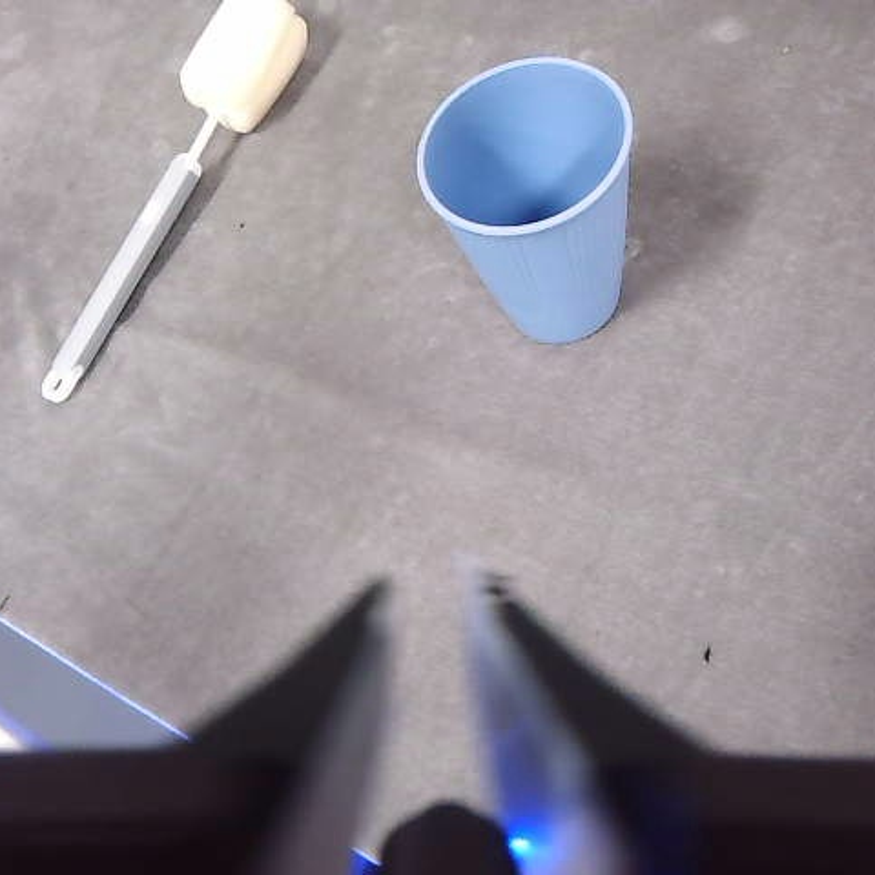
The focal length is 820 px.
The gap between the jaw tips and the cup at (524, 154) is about 283 millimetres.
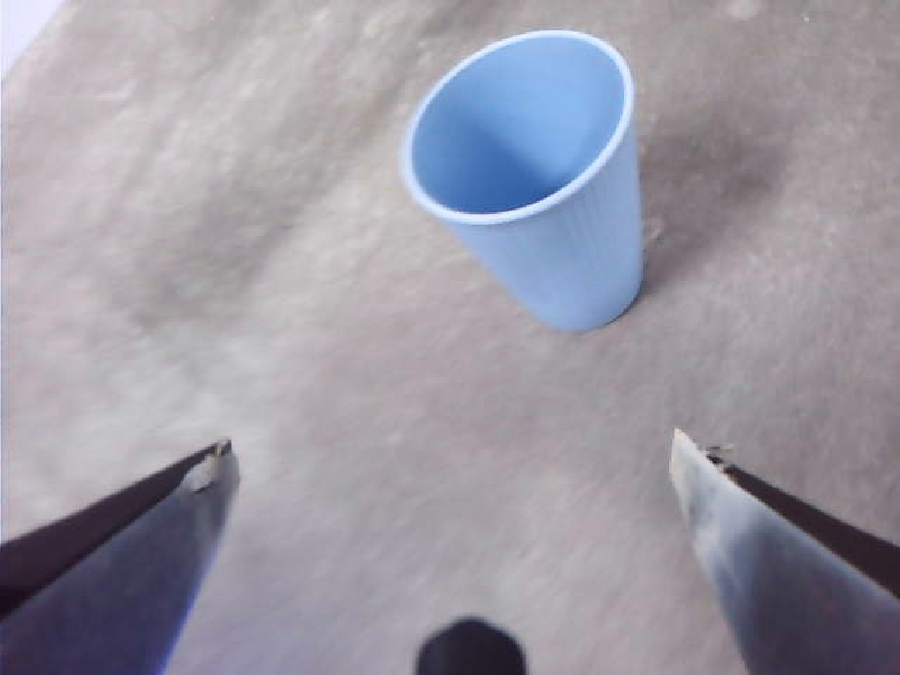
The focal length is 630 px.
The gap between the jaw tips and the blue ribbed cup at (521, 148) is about 180 millimetres.
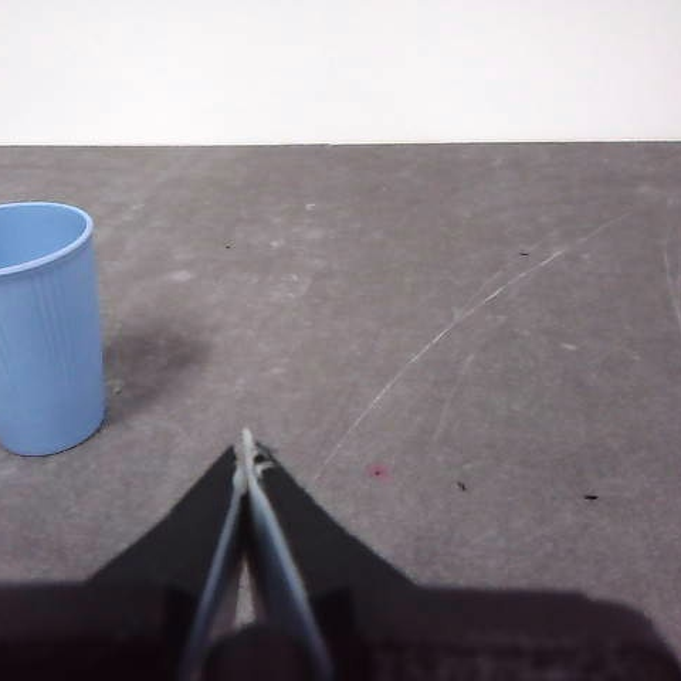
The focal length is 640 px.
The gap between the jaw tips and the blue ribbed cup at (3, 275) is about 166 millimetres.
